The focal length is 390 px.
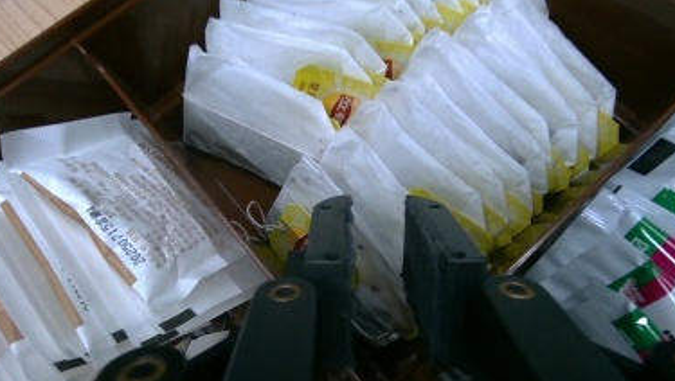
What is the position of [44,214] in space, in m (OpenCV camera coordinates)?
(-0.078, 0.007, 0.105)

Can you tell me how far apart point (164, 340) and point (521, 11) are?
14.1 centimetres

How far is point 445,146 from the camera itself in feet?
0.383

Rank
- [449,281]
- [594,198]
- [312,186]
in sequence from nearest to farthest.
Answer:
[449,281], [594,198], [312,186]

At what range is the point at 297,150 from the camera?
131 millimetres

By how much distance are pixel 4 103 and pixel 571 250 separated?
0.498ft

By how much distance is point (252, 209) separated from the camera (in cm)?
15.1

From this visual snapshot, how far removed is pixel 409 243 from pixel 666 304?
0.056 metres

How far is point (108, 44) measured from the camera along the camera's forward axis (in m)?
0.117

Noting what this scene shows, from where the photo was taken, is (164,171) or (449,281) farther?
(164,171)

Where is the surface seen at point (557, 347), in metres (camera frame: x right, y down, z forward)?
(0.030, 0.021, 0.052)

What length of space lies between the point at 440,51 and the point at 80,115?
0.370 ft

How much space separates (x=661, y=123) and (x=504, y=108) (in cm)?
3.8

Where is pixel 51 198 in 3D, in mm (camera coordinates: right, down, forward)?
(-76, 2, 105)

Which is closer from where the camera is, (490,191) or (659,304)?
(659,304)

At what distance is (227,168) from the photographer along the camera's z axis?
15.6cm

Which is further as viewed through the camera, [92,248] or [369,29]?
[369,29]

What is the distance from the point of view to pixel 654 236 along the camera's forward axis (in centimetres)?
8.9

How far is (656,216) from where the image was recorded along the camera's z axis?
90 millimetres

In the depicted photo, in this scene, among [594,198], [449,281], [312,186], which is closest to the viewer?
[449,281]

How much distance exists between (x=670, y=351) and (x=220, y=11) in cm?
14.4

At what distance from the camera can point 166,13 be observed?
0.123 metres

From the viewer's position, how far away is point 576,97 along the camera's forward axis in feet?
0.375
